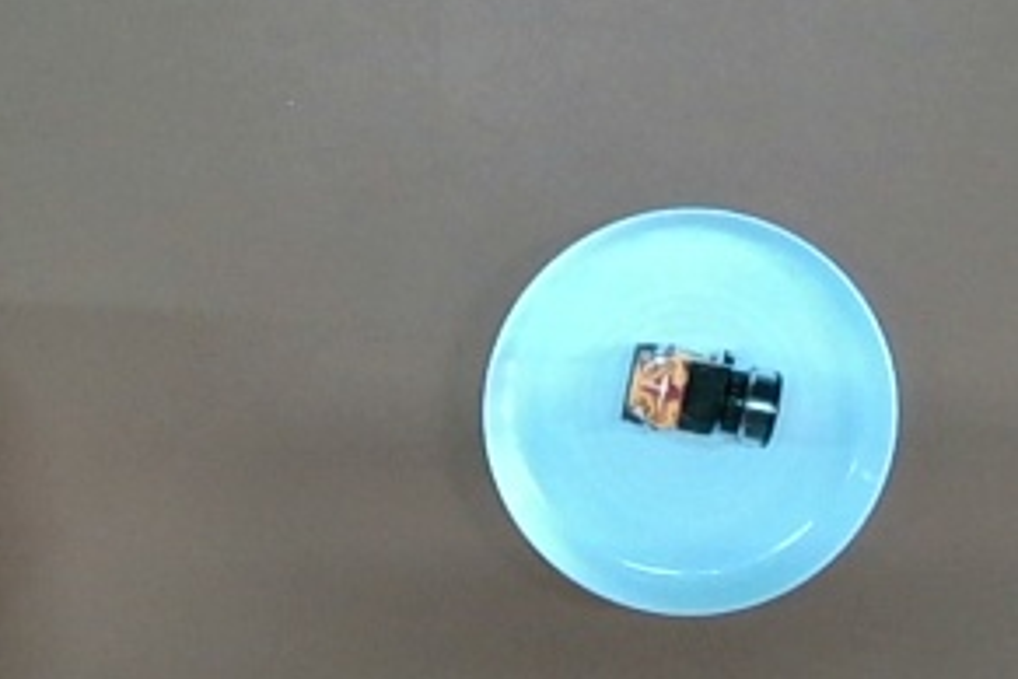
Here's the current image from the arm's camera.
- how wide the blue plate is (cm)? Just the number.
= 18.4
